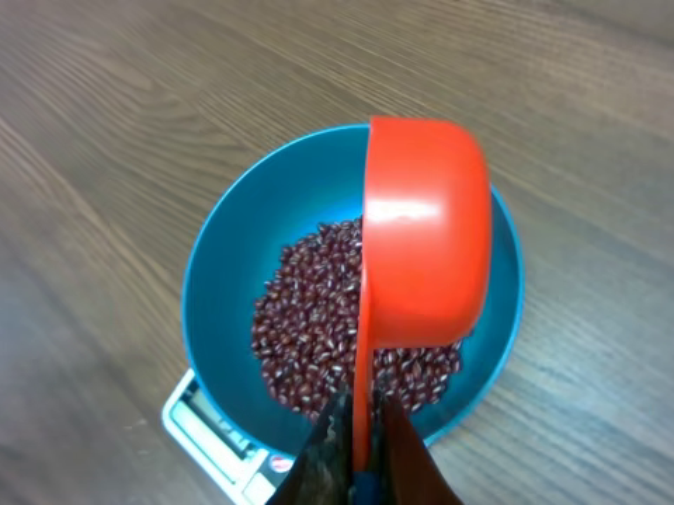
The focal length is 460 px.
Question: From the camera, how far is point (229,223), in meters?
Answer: The depth is 0.262 m.

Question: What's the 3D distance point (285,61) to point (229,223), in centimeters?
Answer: I'd say 22.9 cm.

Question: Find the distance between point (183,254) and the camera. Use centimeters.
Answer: The depth is 37.8 cm.

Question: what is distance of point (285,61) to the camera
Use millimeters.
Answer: About 425 mm from the camera.

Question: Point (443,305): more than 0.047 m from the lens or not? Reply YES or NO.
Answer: YES

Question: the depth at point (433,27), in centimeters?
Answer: Its depth is about 39.2 cm.

